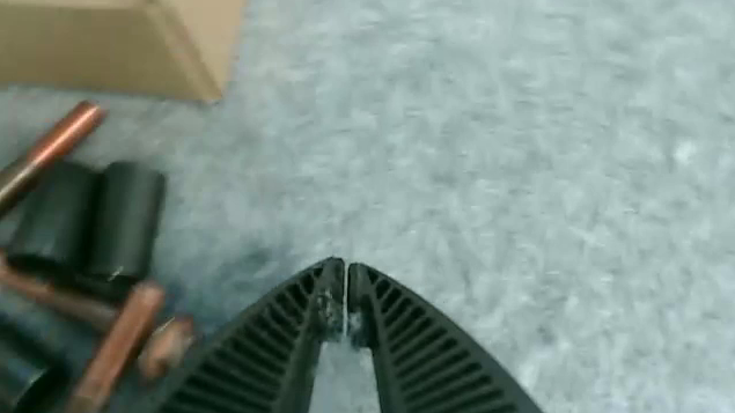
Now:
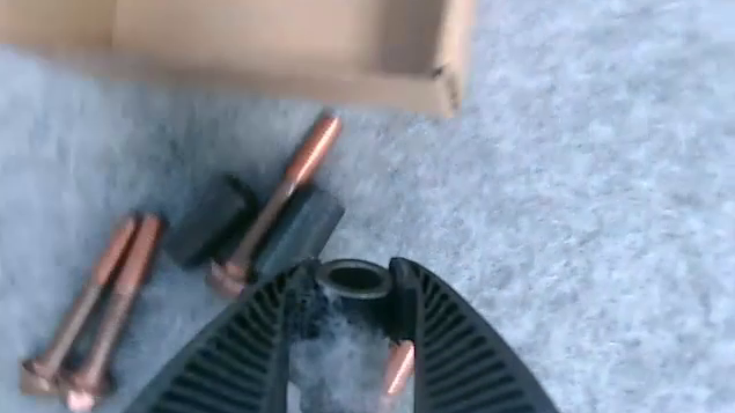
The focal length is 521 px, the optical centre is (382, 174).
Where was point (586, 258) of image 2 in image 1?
[347, 237]
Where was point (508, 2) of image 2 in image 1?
[280, 7]
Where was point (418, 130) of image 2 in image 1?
[181, 115]
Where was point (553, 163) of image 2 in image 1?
[318, 146]
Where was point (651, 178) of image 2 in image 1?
[409, 159]
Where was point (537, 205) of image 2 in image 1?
[300, 186]
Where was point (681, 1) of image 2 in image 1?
[430, 13]
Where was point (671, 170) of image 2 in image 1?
[427, 151]
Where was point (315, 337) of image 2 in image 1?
moved
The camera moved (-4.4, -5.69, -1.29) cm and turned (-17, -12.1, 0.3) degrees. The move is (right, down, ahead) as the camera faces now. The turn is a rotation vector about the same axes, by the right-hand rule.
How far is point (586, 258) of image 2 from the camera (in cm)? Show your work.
Same point in image 1: (347, 237)
Lens distortion: small
Corrected for the turn = (347, 237) rotated by (17, 12.1, -0.3) degrees = (459, 80)
Shift in y = 80 - 258 = -178 px
Pixels from centre = 80 - 174 = -94 px
Depth = (focal length * move down - pixels from centre * move ahead) / shift = (521 * (-5.69) - (-94) * (-1.29)) / (-178) = (-2964.49 - 121.26) / (-178) = -3085.75 / (-178) = 17.3 cm
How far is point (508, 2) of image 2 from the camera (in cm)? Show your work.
Same point in image 1: (280, 7)
Lens distortion: small
Corrected for the turn = (280, 7) rotated by (17, 12.1, -0.3) degrees = (384, -182)
Shift in y = -182 - 2 = -184 px
Pixels from centre = -182 - 174 = -356 px
Depth = (focal length * move down - pixels from centre * move ahead) / shift = (521 * (-5.69) - (-356) * (-1.29)) / (-184) = (-2964.49 - 459.24) / (-184) = -3423.73 / (-184) = 18.6 cm
